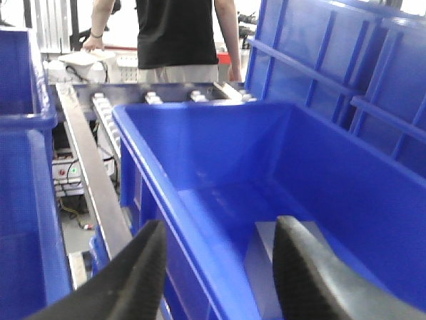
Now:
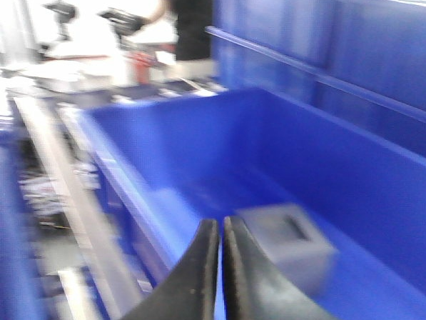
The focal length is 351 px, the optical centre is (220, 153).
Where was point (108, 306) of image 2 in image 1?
hidden
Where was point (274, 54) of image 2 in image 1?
[307, 70]
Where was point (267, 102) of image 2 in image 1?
[295, 118]
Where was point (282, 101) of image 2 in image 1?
[310, 119]
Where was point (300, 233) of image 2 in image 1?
hidden
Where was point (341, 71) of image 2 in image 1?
[373, 96]
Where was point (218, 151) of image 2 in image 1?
[241, 159]
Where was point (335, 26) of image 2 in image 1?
[372, 50]
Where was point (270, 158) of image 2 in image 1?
[291, 173]
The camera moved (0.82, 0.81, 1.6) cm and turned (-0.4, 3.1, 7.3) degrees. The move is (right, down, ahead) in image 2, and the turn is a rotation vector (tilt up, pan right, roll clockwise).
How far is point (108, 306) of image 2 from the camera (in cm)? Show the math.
In image 1: hidden, so can't triangulate
Estimated depth ≈ 40.4 cm
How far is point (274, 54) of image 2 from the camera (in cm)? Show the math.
In image 1: (307, 70)
Lens distortion: small
With the camera's turn undone = (307, 70) rotated by (0.4, -3.1, -7.3) degrees = (276, 59)
Parallax in y = 59 - 54 = 5 px, too small to triangulate
Estimated depth ≈ 90.8 cm
